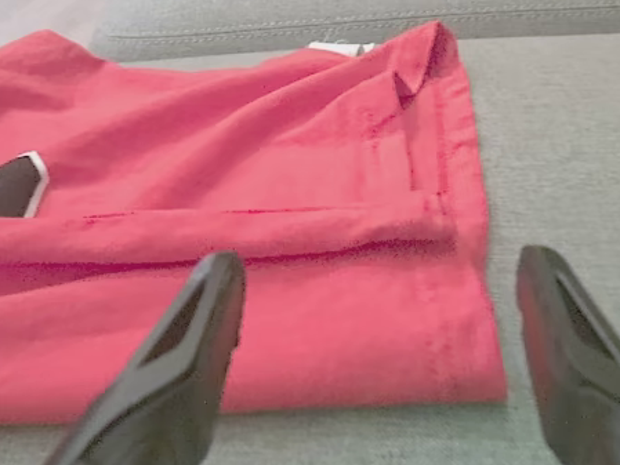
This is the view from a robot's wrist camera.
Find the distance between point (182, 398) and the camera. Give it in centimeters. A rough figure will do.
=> 8cm
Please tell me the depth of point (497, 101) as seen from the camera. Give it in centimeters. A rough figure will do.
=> 30cm
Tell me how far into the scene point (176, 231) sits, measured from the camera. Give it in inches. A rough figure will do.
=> 8in
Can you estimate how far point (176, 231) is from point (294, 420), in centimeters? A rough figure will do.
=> 7cm
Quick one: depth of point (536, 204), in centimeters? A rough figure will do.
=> 23cm
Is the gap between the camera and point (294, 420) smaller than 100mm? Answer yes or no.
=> no
